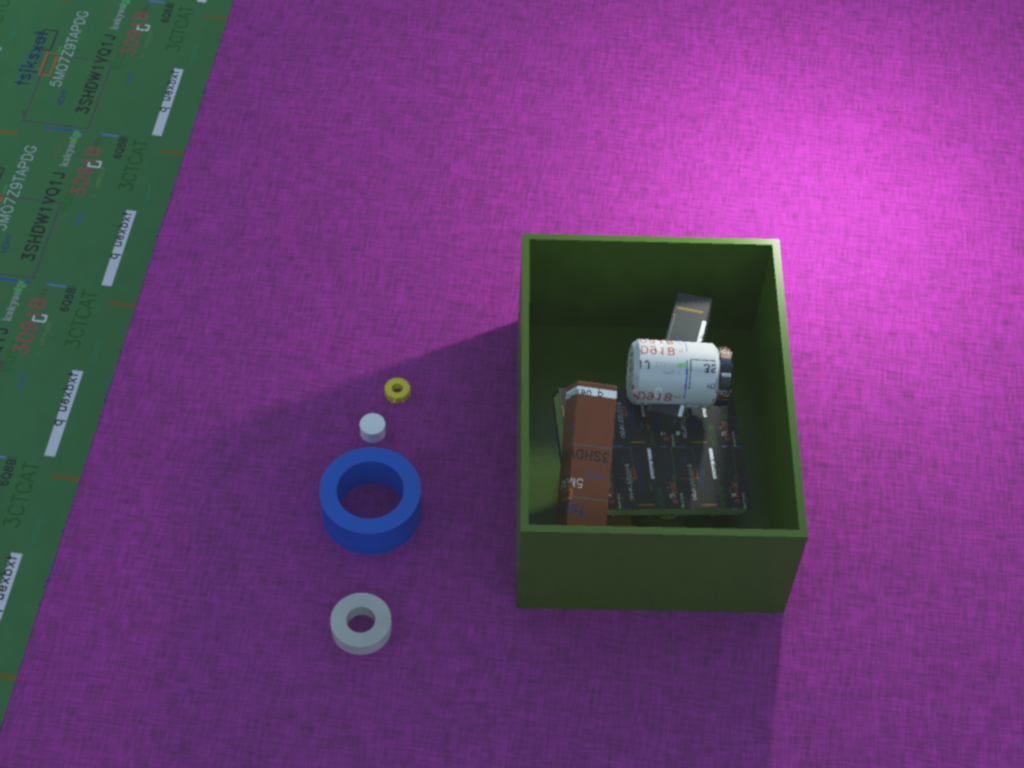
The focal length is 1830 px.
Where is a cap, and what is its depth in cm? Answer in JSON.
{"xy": [372, 428], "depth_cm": 215.4}
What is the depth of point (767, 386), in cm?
214.8
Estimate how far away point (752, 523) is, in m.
2.112
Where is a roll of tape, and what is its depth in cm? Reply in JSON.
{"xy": [354, 609], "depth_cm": 202.1}
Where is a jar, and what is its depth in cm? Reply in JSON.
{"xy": [679, 373], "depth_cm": 203.1}
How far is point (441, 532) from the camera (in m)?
2.098
